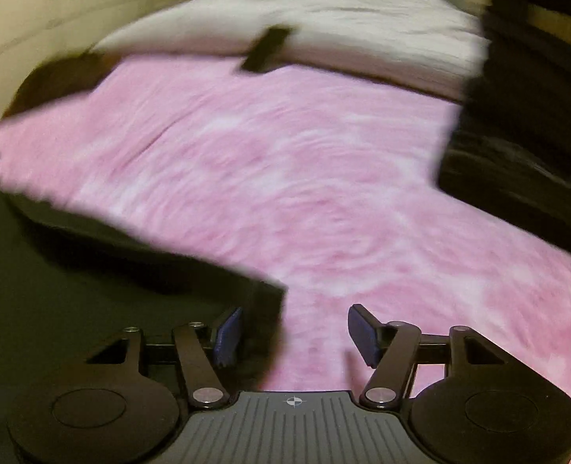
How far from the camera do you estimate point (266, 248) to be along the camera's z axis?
0.849ft

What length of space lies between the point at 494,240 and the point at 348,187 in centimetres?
17.8

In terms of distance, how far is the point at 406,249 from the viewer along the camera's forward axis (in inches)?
10.25

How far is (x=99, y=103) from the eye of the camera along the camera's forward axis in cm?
49.7

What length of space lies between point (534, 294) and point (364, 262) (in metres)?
0.187

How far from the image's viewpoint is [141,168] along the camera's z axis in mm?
337

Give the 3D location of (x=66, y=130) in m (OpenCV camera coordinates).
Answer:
(-0.425, -0.198, 0.424)

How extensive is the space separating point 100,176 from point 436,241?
41.0 cm

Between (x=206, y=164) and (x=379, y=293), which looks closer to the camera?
(x=379, y=293)

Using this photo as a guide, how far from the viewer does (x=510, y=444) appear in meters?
0.031

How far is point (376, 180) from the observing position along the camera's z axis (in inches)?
12.93

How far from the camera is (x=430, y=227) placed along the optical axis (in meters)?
0.280

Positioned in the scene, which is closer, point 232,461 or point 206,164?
point 232,461

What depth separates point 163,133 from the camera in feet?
1.298

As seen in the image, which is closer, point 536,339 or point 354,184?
point 536,339

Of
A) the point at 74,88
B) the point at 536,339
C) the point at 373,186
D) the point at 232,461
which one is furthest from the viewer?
the point at 74,88

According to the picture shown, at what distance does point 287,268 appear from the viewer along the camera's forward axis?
245 mm

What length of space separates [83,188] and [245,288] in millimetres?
289

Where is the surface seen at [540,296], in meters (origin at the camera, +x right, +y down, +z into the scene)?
(0.255, 0.063, 0.206)

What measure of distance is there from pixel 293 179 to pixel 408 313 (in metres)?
0.188

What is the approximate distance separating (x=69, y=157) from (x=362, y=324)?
0.481 metres

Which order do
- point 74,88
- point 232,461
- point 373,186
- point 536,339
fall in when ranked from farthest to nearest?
1. point 74,88
2. point 373,186
3. point 536,339
4. point 232,461

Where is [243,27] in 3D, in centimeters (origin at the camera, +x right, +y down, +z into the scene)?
(-10.5, -48.1, 56.2)
